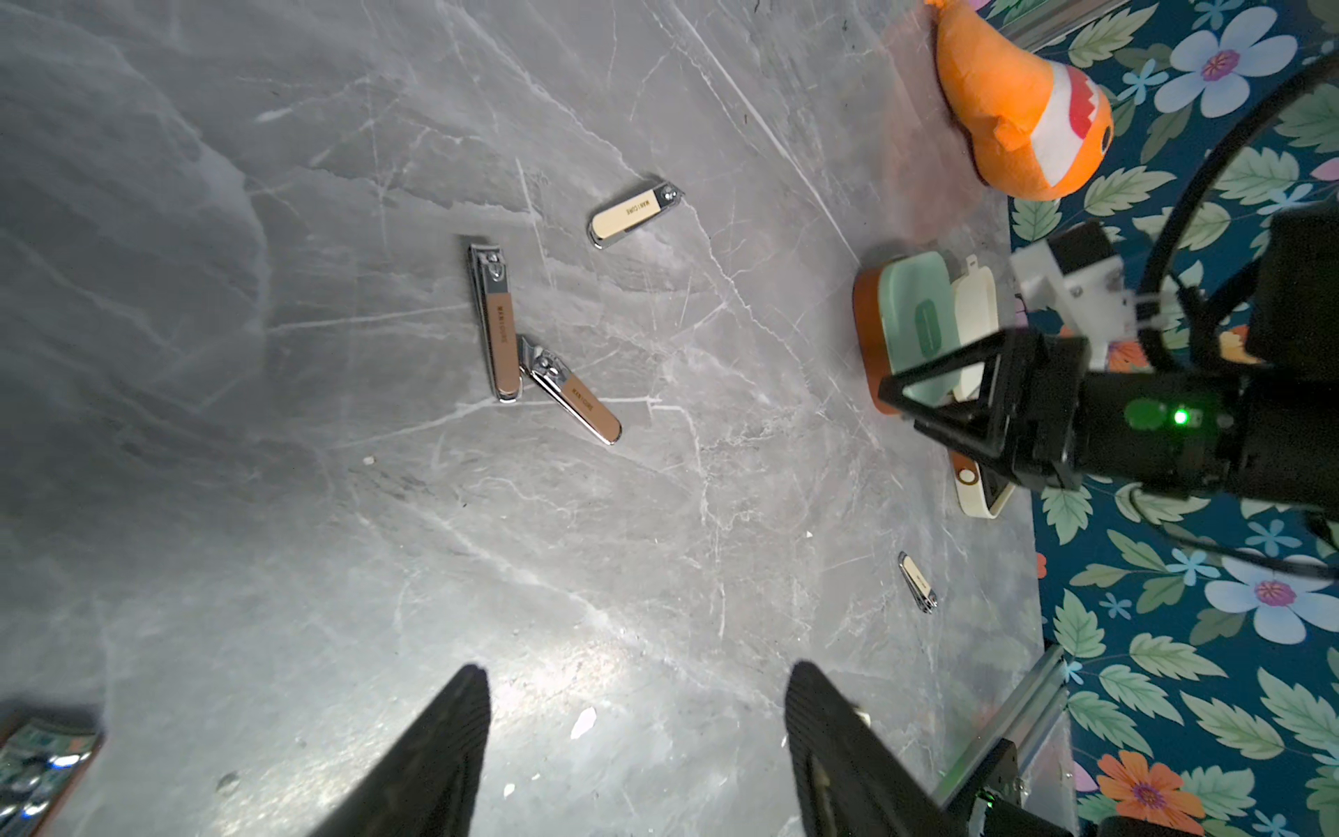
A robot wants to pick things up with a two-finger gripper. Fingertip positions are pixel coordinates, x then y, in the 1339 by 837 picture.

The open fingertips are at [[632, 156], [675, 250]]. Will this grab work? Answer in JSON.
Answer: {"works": true}

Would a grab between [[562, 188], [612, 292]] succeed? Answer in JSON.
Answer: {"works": false, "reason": "slips"}

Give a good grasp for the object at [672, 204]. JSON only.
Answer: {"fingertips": [[623, 176], [656, 246]]}

